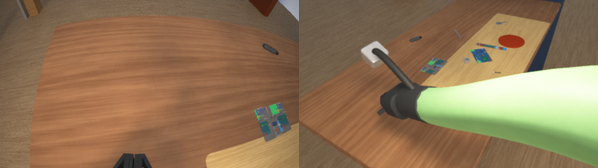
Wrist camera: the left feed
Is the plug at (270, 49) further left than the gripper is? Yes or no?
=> no
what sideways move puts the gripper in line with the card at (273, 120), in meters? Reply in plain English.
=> With respect to the gripper tips, the lateral displacement of the card at (273, 120) is 0.210 meters to the right.
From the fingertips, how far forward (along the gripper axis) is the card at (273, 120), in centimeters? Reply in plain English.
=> Counting only the direction the gripper points, the card at (273, 120) is ahead of the jaw tips by 7.9 centimeters.
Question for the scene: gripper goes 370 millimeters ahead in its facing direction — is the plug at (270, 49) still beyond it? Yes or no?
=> no
